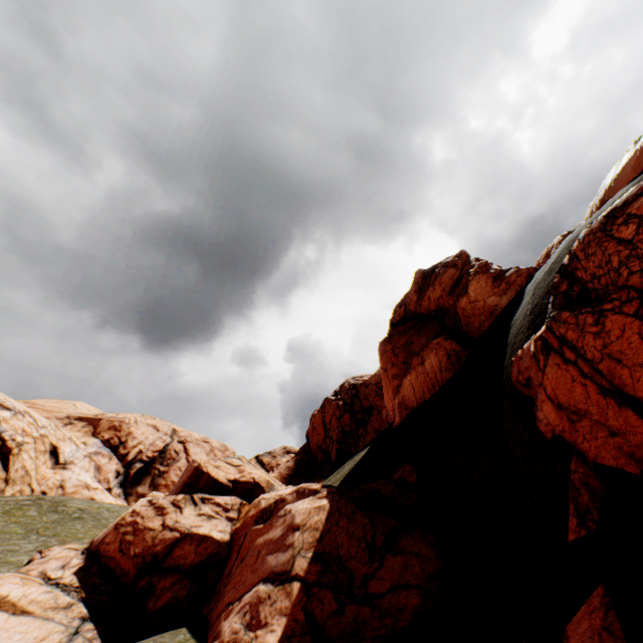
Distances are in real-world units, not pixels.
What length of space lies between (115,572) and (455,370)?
18.9 meters

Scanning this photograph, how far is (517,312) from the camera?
1253cm

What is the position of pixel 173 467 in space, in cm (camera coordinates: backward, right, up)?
(-5744, -2648, -2612)

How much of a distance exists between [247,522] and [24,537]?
1809cm

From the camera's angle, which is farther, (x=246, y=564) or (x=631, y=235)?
(x=246, y=564)

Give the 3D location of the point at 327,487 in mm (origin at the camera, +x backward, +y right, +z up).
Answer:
(-13297, 229, -6877)

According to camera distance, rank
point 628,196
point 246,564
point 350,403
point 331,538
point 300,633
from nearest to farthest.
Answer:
point 628,196 → point 300,633 → point 331,538 → point 246,564 → point 350,403

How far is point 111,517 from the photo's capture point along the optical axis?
2852cm

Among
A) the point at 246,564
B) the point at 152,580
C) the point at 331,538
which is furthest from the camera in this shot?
the point at 152,580

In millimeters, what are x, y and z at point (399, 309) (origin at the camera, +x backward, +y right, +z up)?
(-24422, 5915, 878)

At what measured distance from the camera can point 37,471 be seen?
121ft

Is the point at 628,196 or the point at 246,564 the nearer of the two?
the point at 628,196

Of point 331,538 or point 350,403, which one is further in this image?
point 350,403

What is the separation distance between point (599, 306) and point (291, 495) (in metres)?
13.1

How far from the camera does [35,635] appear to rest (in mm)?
10117

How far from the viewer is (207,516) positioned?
49.5ft

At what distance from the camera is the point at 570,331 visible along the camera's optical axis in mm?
6172

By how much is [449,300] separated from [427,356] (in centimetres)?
395

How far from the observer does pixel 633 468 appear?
18.1ft

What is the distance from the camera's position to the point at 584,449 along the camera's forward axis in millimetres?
6379

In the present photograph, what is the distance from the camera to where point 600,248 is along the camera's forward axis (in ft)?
19.3

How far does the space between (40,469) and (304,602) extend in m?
44.6

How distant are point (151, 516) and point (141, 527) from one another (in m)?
0.56
